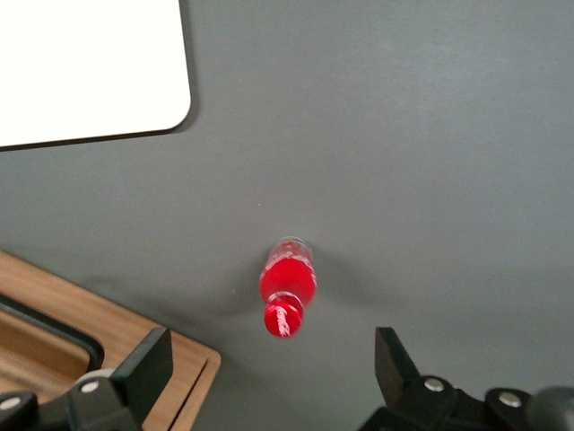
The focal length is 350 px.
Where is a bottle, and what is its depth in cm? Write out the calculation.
Location: (288, 282)
Edge pixels: (260, 287), (316, 287)
Size in pixels = 316 - 260 = 56 px
True size ≈ 4.9 cm
Distance = focal length * true size / size in pixels = 350 * 4.9 / 56 = 30.6 cm
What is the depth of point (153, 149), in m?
0.404
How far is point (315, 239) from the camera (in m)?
0.416
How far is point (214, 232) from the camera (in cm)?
41.5
